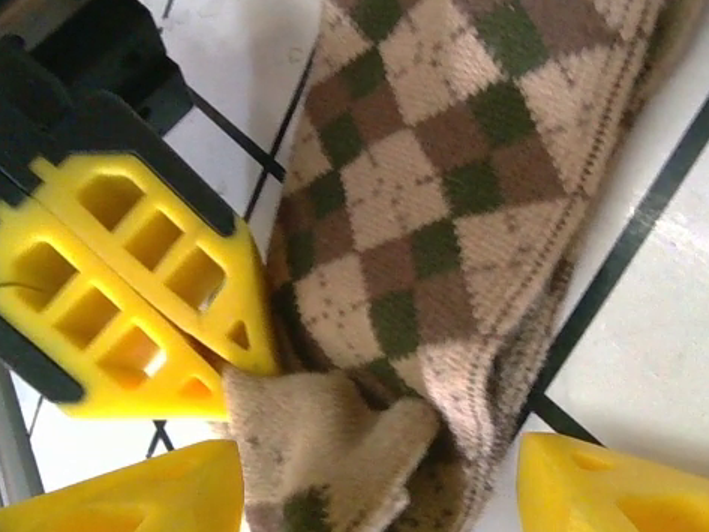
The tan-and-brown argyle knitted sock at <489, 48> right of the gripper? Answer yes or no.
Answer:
Yes.
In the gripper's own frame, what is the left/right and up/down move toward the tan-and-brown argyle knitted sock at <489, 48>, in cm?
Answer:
Right 2.1 cm; up 5.7 cm.
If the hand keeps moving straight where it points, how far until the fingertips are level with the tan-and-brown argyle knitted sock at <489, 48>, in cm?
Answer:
4.4 cm.
